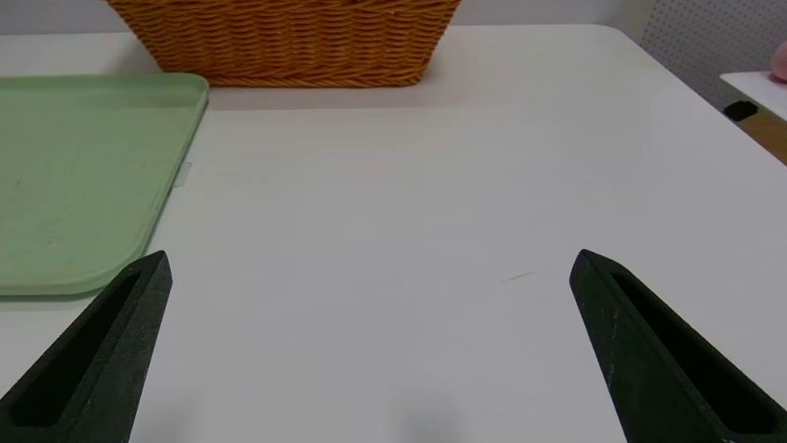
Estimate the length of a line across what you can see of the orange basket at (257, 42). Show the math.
Physical size ≈ 23.7 cm
Opposite edges: (142, 42), (437, 42)
Size in the image = 437 - 142 = 295 px
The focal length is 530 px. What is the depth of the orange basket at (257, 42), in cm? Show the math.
Distance from the camera = focal length * physical size / size in the image = 530 * 23.7 / 295 = 42.6 cm
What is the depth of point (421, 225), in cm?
30.2
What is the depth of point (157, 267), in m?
0.121
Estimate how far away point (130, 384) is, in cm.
10.3
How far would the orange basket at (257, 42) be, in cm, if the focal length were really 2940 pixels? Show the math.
Distance from the camera = focal length * physical size / size in the image = 2940 * 23.7 / 295 = 236.2 cm
